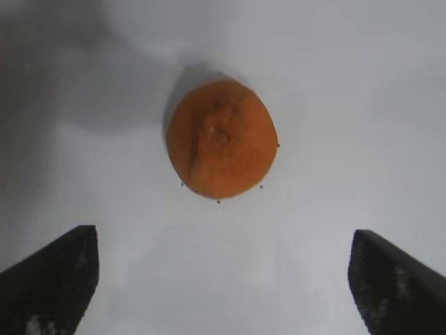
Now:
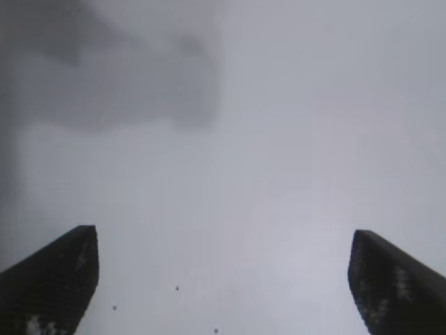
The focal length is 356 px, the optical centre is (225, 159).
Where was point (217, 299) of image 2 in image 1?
[284, 311]
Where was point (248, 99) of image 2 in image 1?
[338, 91]
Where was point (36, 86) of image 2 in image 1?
[119, 67]
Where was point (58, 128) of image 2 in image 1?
[136, 112]
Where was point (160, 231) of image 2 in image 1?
[229, 229]
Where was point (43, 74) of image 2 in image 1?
[127, 55]
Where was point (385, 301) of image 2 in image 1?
on the gripper
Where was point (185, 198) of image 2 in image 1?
[259, 195]
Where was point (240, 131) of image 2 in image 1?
[326, 126]
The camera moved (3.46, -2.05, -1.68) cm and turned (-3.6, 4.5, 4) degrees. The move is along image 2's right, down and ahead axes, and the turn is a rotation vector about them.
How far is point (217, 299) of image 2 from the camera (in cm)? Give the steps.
Same point in image 1: (284, 311)
Lens distortion: small
With the camera's turn undone = (284, 311) rotated by (3.6, -4.5, -4) degrees = (264, 280)
Shift in x = 264 − 217 = 47 px
Pixels from centre = 264 − 225 = 39 px
Depth = (focal length × move right − pixels from centre × move ahead) / shift = (356 × 3.46 − 39 × (-1.68)) / 47 = (1231.76 − (-65.52)) / 47 = 1297.28 / 47 = 27.6 cm
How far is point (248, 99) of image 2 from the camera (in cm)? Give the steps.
Same point in image 1: (338, 91)
Lens distortion: small
With the camera's turn undone = (338, 91) rotated by (3.6, -4.5, -4) degrees = (304, 62)
Shift in x = 304 − 248 = 56 px
Pixels from centre = 304 − 225 = 79 px
Depth = (focal length × move right − pixels from centre × move ahead) / shift = (356 × 3.46 − 79 × (-1.68)) / 56 = (1231.76 − (-132.72)) / 56 = 1364.48 / 56 = 24.4 cm
